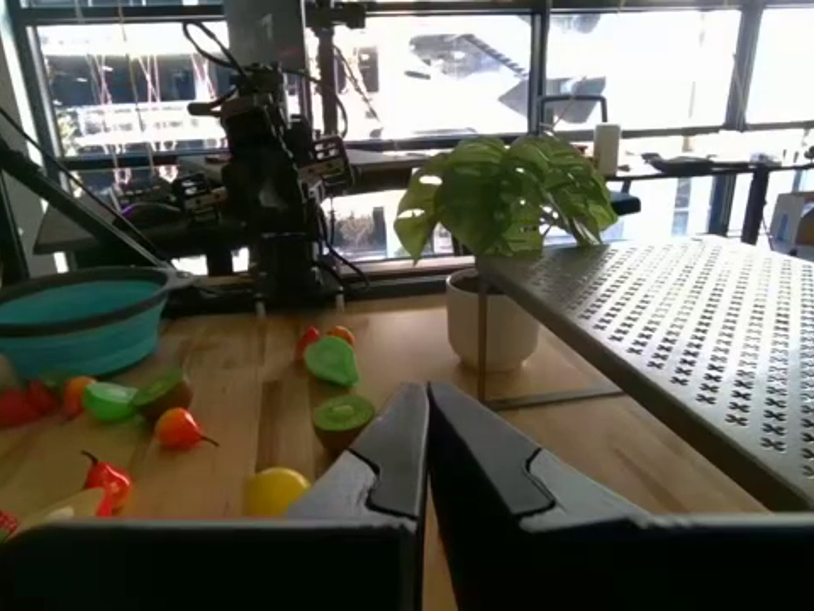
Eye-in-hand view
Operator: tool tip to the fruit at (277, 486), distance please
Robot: 253 millimetres
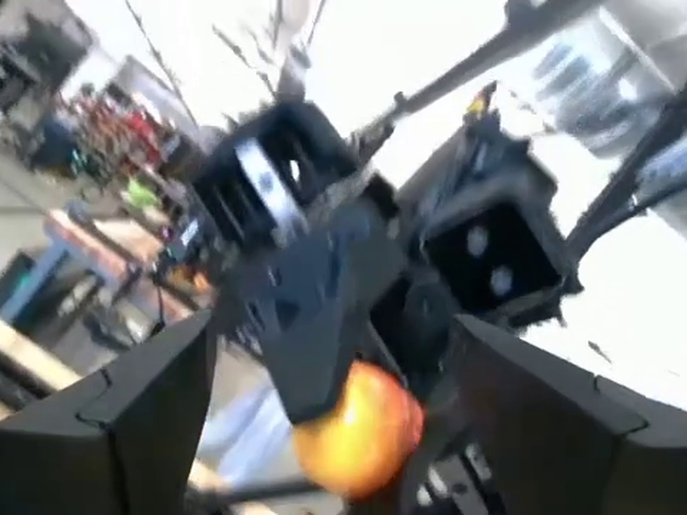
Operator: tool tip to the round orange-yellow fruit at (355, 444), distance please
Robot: 25 millimetres
